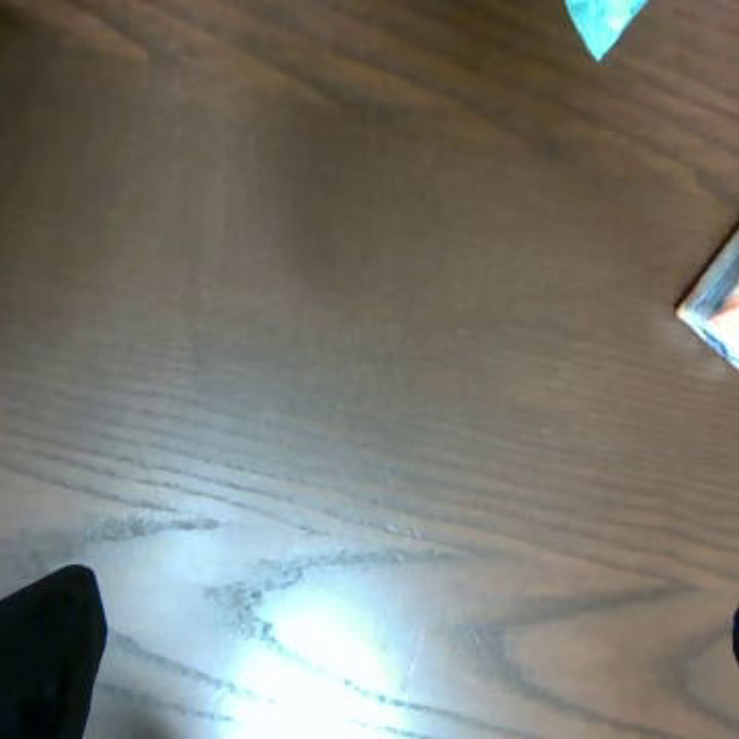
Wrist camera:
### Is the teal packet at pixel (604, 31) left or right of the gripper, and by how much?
For the teal packet at pixel (604, 31): 8.0cm right.

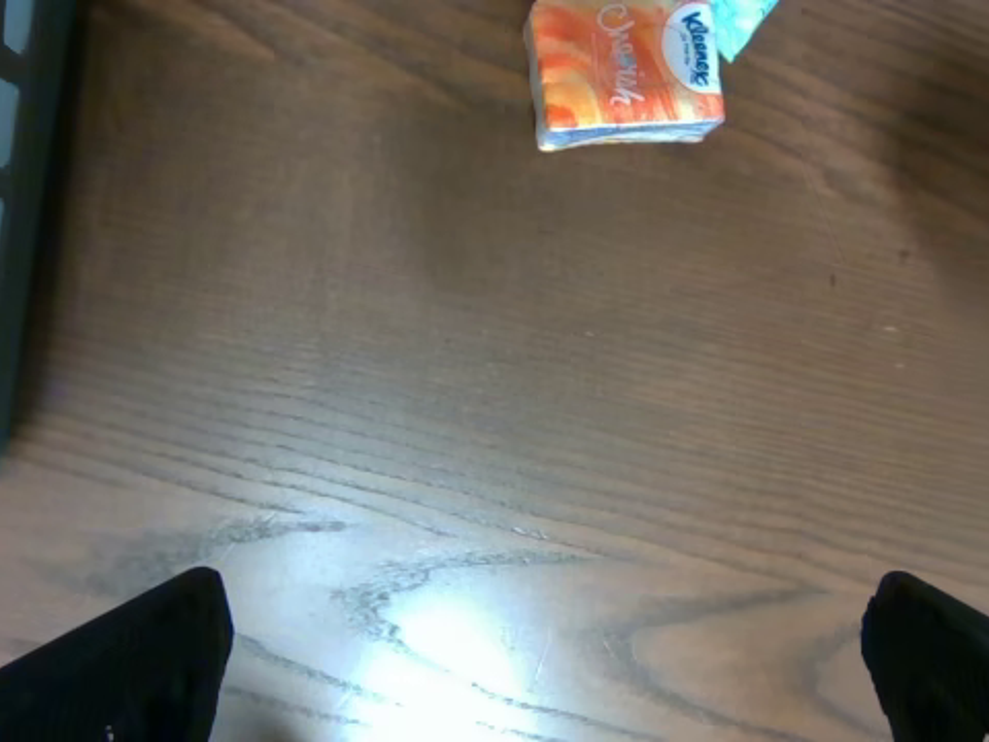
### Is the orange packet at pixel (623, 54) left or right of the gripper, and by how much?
For the orange packet at pixel (623, 54): 3.1cm right.

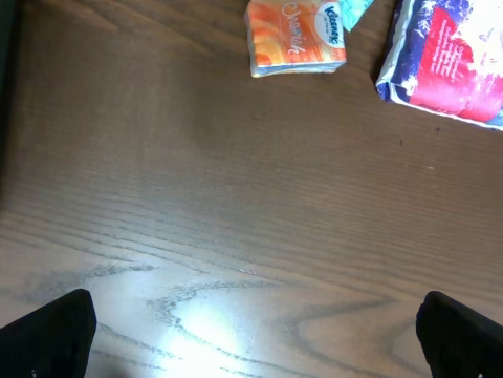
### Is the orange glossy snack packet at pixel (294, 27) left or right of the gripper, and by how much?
For the orange glossy snack packet at pixel (294, 27): 3.1cm right.

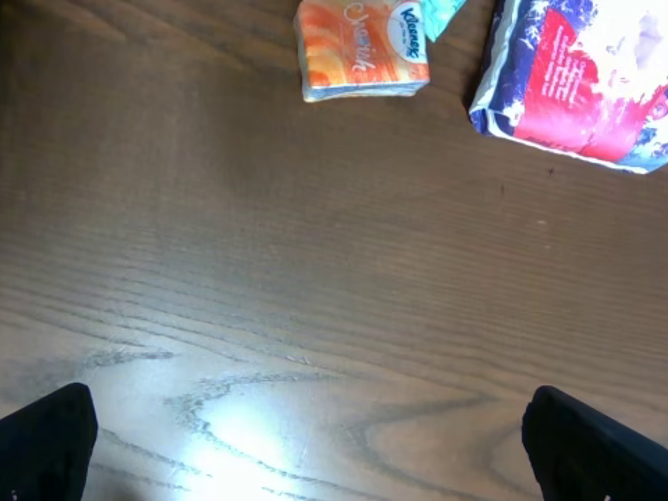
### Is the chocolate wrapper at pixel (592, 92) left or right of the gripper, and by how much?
For the chocolate wrapper at pixel (592, 92): 16.0cm right.

